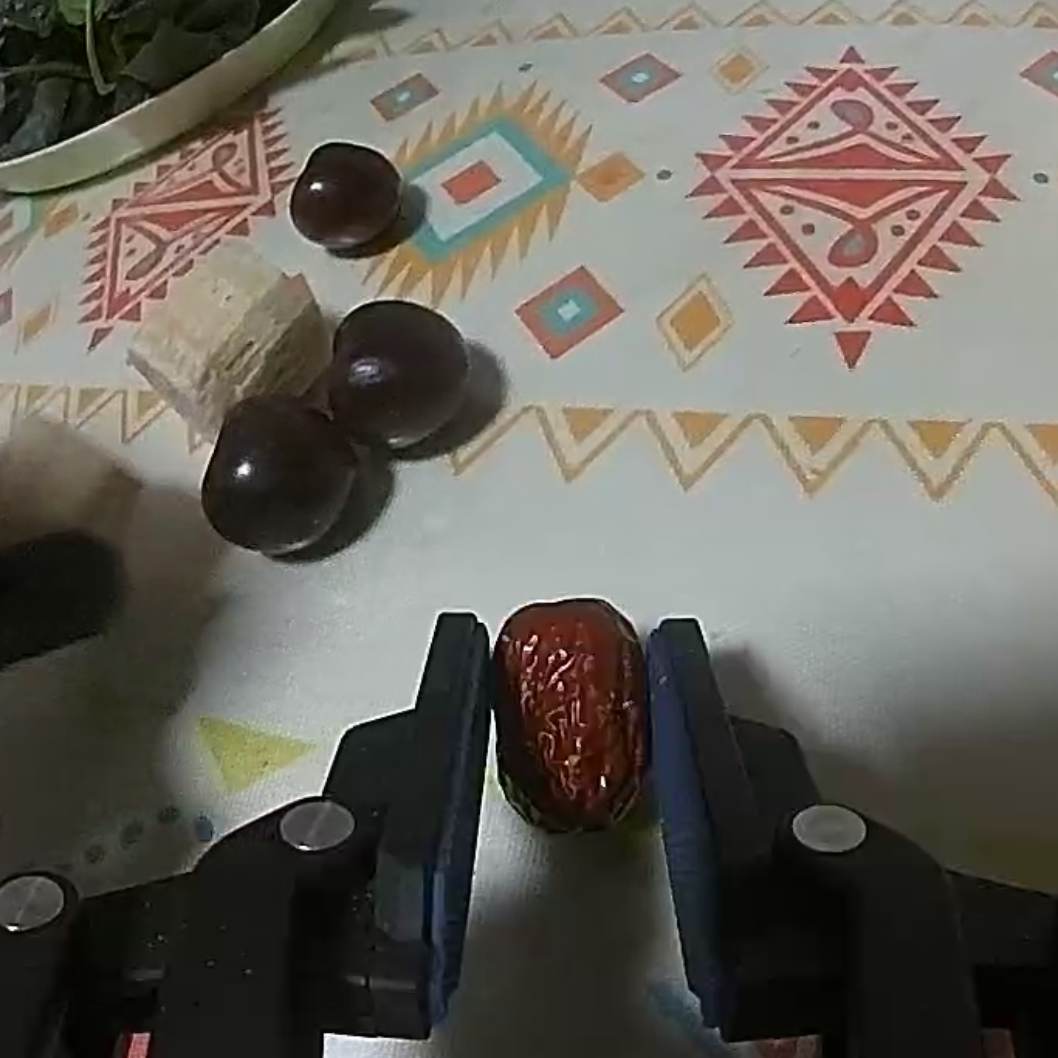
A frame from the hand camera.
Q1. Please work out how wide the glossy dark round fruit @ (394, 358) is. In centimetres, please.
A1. 2.5 cm

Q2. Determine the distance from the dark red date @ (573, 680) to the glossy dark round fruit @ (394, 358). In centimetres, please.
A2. 7.2 cm

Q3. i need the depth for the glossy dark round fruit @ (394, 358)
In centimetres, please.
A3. 16.4 cm

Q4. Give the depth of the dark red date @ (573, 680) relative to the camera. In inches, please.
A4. 4.5 in

